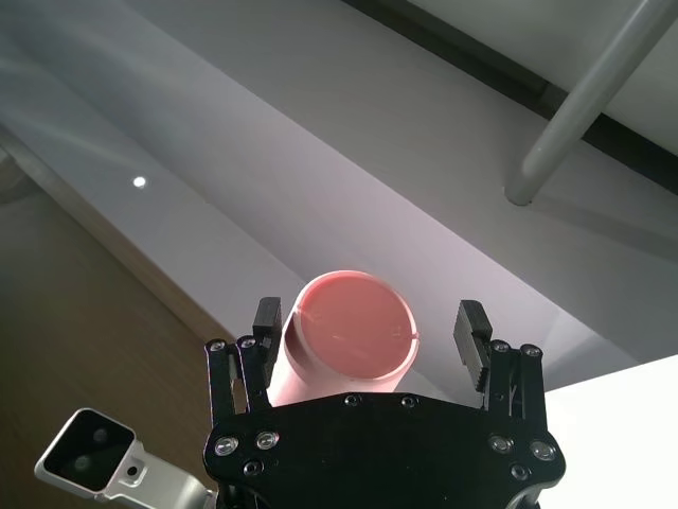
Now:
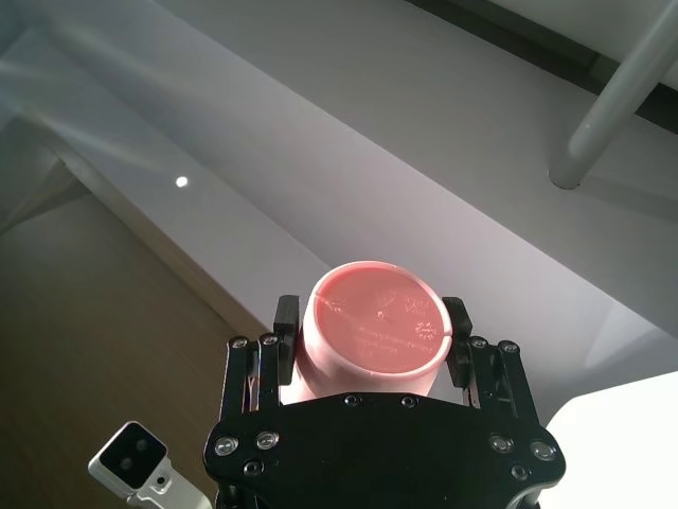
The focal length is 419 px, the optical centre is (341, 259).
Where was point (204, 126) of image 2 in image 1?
[170, 129]
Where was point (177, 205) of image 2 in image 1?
[138, 207]
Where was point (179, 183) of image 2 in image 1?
[137, 183]
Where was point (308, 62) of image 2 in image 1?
[280, 72]
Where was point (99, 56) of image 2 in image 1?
[57, 50]
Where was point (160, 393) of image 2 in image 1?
[116, 401]
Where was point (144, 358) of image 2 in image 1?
[99, 364]
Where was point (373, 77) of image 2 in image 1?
[343, 92]
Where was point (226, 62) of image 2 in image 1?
[197, 67]
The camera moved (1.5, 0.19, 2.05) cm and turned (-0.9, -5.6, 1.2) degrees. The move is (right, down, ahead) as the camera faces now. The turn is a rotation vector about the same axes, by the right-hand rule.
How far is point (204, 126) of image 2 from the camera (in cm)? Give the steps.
Match in image 1: (170, 129)
Lens distortion: small
Corrected for the turn = (170, 129) rotated by (0.9, 5.6, -1.2) degrees = (213, 129)
Disparity in x = 213 - 204 = 9 px, too small to triangulate
Estimated depth ≈ 110.0 cm
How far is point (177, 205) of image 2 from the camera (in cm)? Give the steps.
Match in image 1: (138, 207)
Lens distortion: small
Corrected for the turn = (138, 207) rotated by (0.9, 5.6, -1.2) degrees = (185, 206)
Disparity in x = 185 - 177 = 8 px, too small to triangulate
Estimated depth ≈ 125.4 cm
